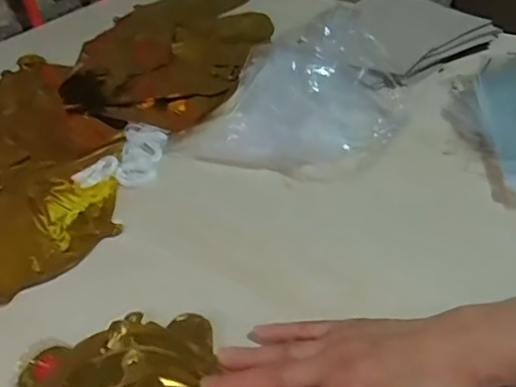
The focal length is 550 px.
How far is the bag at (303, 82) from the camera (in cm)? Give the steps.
Edges: (194, 159), (348, 7)
Actual size ≈ 23.9 cm
Size in the image = √((348 − 194)² + (159 − 7)²) = 216 px
Depth = focal length × actual size ÷ size in the image = 550 × 23.9 ÷ 216 = 60.9 cm
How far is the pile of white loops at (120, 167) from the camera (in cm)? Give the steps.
Edges: (87, 187), (155, 126)
Actual size ≈ 9.8 cm
Size in the image = √((155 − 87)² + (187 − 126)²) = 91 px
Depth = focal length × actual size ÷ size in the image = 550 × 9.8 ÷ 91 = 59.2 cm
